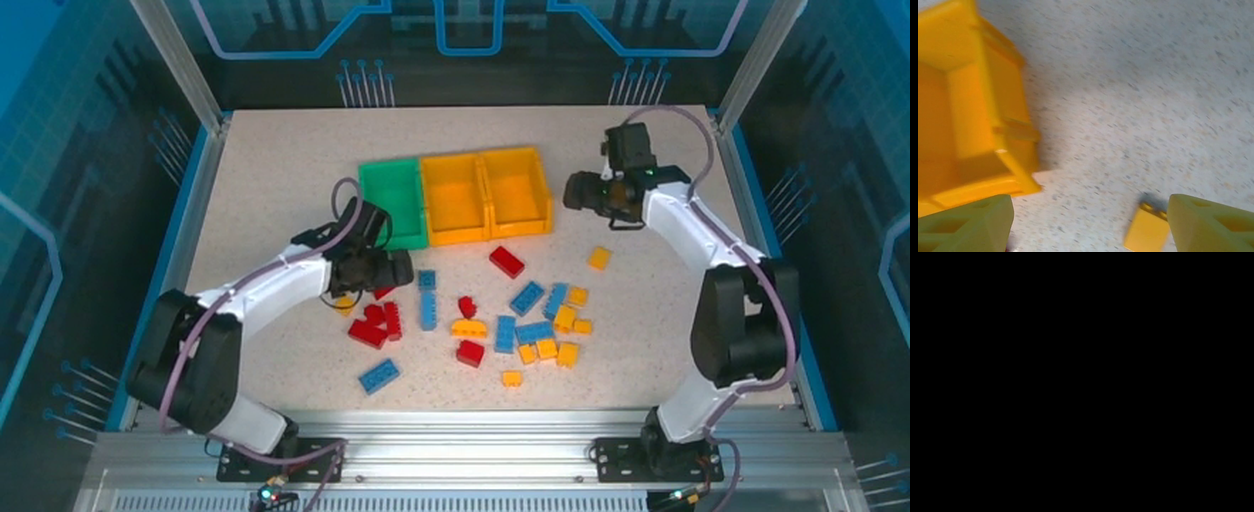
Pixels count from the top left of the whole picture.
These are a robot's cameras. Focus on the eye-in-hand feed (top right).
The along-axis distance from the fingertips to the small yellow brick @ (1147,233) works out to 2.1 in.
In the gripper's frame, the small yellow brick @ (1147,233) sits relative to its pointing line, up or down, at 3.7 in down.
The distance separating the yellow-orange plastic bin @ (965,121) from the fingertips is 8.5 in.
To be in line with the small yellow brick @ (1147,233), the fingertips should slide 2.1 in right.
